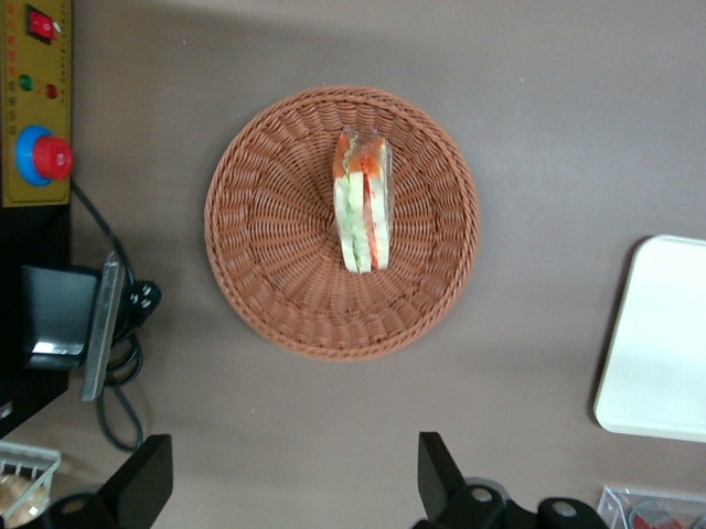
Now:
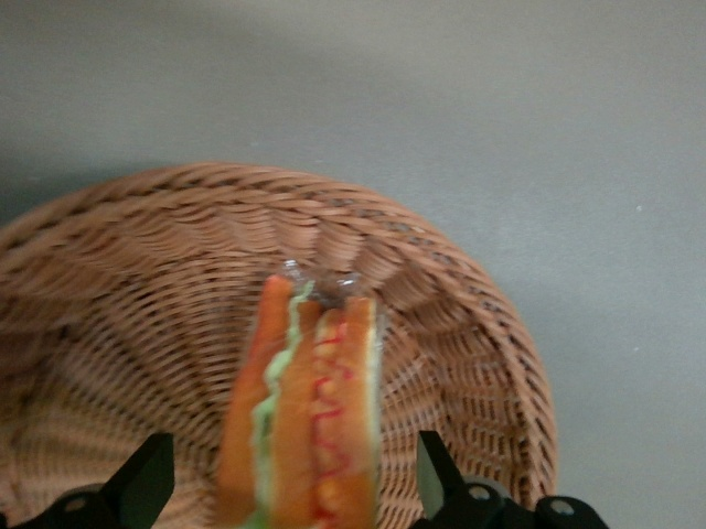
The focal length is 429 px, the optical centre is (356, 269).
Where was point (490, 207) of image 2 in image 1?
[438, 93]
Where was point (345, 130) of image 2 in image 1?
[363, 69]
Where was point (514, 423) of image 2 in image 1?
[455, 183]
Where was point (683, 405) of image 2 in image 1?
[569, 184]
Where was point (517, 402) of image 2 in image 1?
[453, 171]
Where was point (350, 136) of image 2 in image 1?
[365, 71]
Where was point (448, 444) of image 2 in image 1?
[434, 210]
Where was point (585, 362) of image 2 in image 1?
[505, 166]
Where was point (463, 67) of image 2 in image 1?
[414, 27]
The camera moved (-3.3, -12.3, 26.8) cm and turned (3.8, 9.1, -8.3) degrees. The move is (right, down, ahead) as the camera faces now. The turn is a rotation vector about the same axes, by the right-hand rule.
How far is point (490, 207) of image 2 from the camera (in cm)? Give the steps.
Same point in image 1: (438, 93)
Lens distortion: small
With the camera's turn undone = (438, 93) rotated by (-3.8, -9.1, 8.3) degrees = (389, 137)
Parallax in x = 389 - 490 = -101 px
Pixels from centre = 389 - 356 = 33 px
Depth = (focal length · move right - pixels from centre · move ahead) / parallax = (429 · (-3.3) - 33 · 26.8) / (-101) = (-1415.7 - 884.4) / (-101) = -2300.1 / (-101) = 22.8 cm
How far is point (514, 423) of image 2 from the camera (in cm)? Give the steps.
Same point in image 1: (455, 183)
Lens distortion: small
With the camera's turn undone = (455, 183) rotated by (-3.8, -9.1, 8.3) degrees = (394, 224)
Parallax in y = 224 - 423 = -199 px
Pixels from centre = 224 - 269 = -45 px
Depth = (focal length · move down - pixels from centre · move ahead) / parallax = (429 · (-12.3) - (-45) · 26.8) / (-199) = (-5276.7 - (-1206)) / (-199) = -4070.7 / (-199) = 20.5 cm
